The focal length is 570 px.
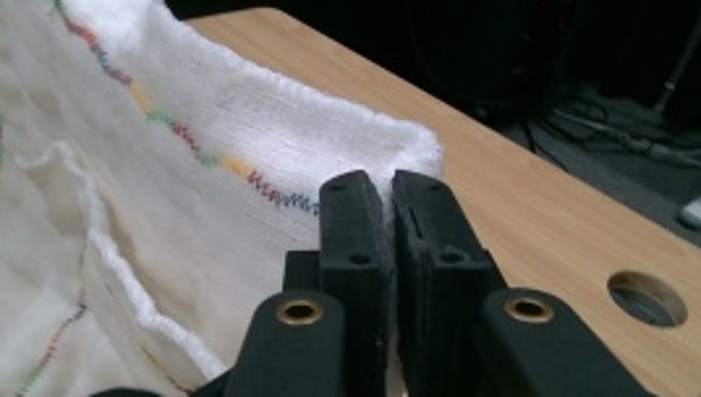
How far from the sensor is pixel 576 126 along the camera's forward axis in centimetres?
196.3

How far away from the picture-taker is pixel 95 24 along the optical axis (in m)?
0.186

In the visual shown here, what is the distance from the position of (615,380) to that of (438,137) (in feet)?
1.526

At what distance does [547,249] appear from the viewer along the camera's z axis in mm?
406

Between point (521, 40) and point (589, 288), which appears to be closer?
point (589, 288)

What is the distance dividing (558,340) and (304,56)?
1.903ft

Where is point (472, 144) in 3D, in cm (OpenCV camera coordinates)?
(10.8, -4.8, 50.8)

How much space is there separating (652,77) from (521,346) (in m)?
2.297

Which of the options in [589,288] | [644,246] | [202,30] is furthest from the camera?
[202,30]

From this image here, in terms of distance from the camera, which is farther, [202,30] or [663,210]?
[663,210]

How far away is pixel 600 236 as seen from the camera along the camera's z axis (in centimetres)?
42.6

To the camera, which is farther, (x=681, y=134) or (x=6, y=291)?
(x=681, y=134)

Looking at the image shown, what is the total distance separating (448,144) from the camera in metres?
0.503

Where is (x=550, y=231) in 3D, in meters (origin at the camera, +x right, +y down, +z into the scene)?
(0.146, 0.024, 0.422)

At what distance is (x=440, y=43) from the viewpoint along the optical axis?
5.114 feet

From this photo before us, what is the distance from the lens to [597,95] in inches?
83.68

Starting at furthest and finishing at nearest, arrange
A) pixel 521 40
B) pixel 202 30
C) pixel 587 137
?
pixel 587 137 → pixel 521 40 → pixel 202 30

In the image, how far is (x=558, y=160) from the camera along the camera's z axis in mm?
1781

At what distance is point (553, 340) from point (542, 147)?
1867 millimetres

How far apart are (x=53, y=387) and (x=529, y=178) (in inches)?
14.66

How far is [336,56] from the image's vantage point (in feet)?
2.039

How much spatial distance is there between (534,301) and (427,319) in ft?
0.045

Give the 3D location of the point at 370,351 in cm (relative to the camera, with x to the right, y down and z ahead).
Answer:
(0.3, 2.0, 7.5)
